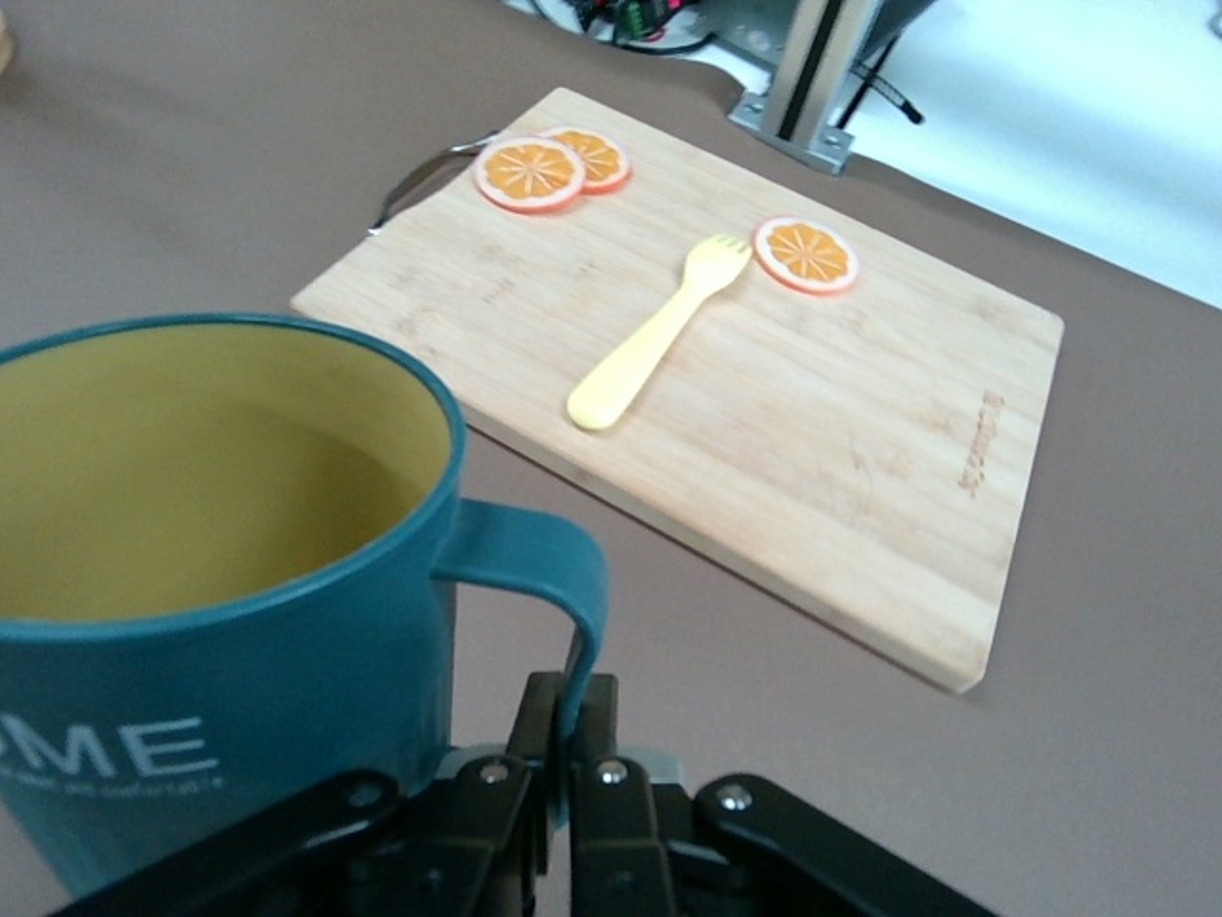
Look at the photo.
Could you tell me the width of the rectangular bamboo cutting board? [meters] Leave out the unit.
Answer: 0.322
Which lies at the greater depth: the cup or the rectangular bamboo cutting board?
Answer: rectangular bamboo cutting board
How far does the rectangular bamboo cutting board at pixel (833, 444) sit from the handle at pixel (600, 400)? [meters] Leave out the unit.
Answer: 0.107
